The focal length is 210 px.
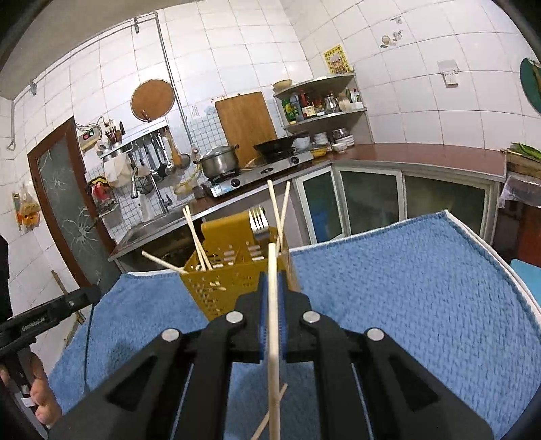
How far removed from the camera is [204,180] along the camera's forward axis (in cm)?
157.2

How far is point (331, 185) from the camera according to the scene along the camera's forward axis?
1.39 metres

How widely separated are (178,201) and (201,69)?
113.0 centimetres

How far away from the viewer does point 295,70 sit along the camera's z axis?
5.386ft

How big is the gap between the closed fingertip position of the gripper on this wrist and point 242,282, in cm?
14.4

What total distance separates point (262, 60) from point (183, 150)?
3.663ft

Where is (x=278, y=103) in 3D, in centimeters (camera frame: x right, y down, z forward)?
(6.4, -107.8, 166.5)

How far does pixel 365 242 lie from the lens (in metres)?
0.42

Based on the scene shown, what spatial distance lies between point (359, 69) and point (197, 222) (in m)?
1.68

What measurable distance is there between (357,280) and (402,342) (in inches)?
5.79

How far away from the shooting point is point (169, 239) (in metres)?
1.10

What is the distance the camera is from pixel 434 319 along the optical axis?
199 mm

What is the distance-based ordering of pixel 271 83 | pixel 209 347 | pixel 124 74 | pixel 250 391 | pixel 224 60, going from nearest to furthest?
1. pixel 209 347
2. pixel 250 391
3. pixel 124 74
4. pixel 224 60
5. pixel 271 83

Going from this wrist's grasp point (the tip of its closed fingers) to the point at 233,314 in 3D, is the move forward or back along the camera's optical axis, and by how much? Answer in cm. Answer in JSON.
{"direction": "back", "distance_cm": 4.8}

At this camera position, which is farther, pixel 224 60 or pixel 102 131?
pixel 224 60

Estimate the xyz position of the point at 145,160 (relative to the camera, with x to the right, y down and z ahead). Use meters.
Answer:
(-0.948, -0.465, 1.318)

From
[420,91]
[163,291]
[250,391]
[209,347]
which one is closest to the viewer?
[209,347]

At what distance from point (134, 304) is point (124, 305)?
49mm

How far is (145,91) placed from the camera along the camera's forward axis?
1.17m

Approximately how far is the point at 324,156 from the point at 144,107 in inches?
57.68

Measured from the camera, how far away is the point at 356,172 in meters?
1.18

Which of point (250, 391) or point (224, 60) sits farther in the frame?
point (224, 60)

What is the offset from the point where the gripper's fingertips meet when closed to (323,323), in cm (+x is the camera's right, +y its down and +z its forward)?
(2.0, 0.4, -5.3)

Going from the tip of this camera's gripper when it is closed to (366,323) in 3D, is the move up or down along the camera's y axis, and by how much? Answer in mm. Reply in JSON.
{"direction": "down", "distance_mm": 106}

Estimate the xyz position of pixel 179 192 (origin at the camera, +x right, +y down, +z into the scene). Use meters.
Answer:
(-0.687, -0.227, 1.456)

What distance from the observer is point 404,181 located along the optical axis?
0.88 meters
